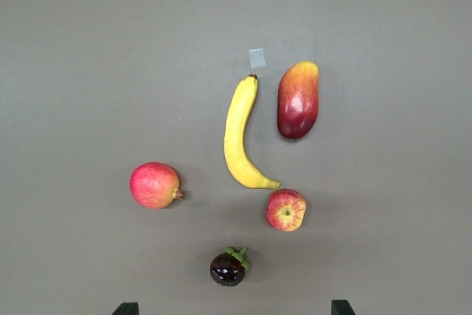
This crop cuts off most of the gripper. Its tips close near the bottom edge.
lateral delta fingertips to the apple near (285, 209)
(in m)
Right: 0.053 m
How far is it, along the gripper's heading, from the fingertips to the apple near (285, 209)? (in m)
0.347 m
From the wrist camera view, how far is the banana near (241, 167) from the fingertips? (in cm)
37.7 cm
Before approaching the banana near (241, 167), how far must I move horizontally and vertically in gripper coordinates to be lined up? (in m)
Left: 0.017 m and up: 0.060 m
